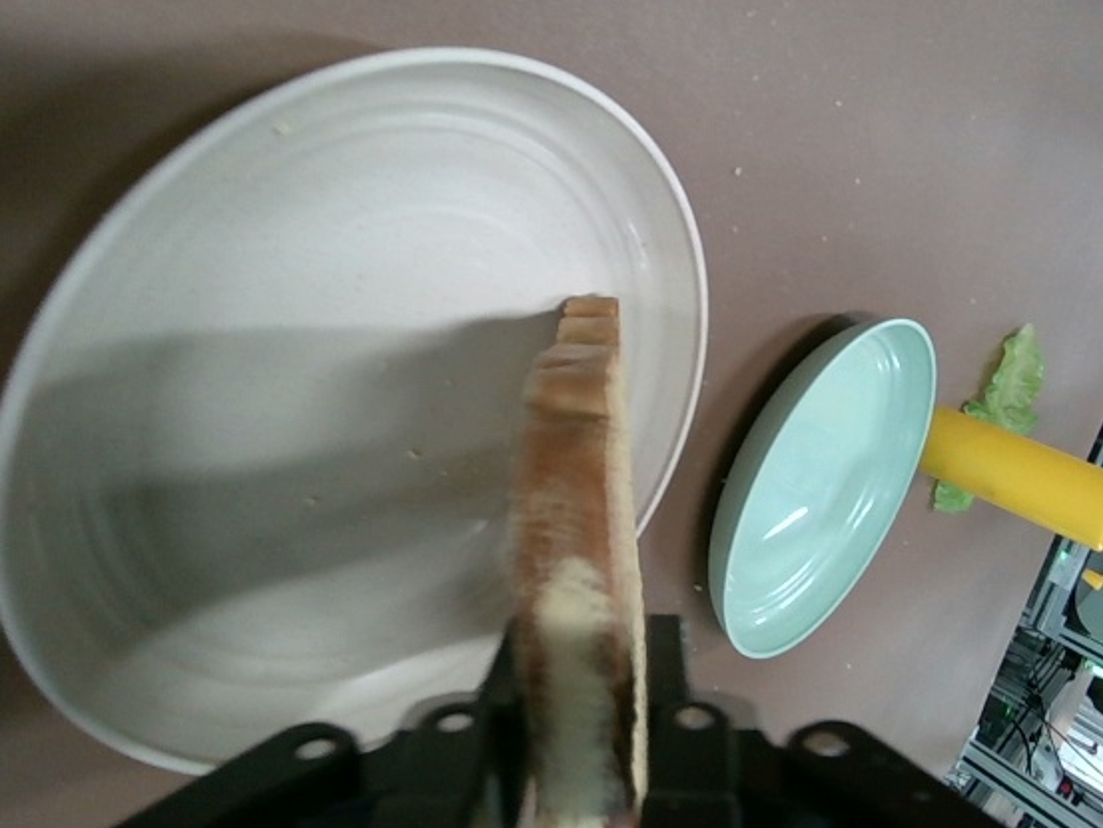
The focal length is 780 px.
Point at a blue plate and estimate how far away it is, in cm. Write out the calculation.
Pixel: (826, 463)
Endpoints: (741, 650), (891, 320)
Span in the image = √((891 − 741)² + (650 − 320)²) = 362 px
Actual span ≈ 19.5 cm
Depth = focal length × actual span / span in the image = 780 × 19.5 / 362 = 42.0 cm
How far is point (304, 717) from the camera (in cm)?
21.6
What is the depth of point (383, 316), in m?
0.198
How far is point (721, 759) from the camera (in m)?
0.108
